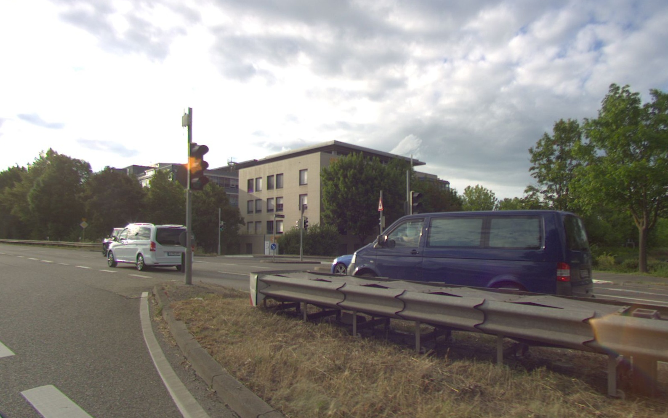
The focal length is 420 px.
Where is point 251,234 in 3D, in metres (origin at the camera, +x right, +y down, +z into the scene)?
(-12.64, 3.76, 64.68)

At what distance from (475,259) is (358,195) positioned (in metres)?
44.2

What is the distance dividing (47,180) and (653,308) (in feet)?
220

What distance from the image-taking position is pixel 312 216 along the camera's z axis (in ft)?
190

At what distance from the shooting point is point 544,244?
6.57m

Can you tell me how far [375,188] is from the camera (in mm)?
49727

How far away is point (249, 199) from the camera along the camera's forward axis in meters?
69.1

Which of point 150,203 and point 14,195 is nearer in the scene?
point 150,203

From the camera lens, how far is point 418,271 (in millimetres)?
7926

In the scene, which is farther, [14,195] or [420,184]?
[14,195]

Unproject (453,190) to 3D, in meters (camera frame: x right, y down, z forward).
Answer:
(19.03, -2.80, 66.38)

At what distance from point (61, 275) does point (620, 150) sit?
1173 inches

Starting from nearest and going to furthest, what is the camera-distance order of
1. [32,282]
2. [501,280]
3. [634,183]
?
[501,280] → [32,282] → [634,183]

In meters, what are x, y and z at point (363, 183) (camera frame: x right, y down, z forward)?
(3.46, -2.86, 49.71)

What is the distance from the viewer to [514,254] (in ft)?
22.1

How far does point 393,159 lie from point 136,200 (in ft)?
131

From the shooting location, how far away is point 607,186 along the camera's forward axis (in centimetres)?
2189

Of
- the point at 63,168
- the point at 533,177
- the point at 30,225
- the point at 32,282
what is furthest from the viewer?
the point at 30,225

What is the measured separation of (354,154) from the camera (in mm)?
66026

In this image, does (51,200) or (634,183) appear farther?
(51,200)

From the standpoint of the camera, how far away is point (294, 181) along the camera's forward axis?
60.9m

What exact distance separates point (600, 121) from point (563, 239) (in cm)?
2071

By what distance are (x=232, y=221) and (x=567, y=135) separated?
42558 mm
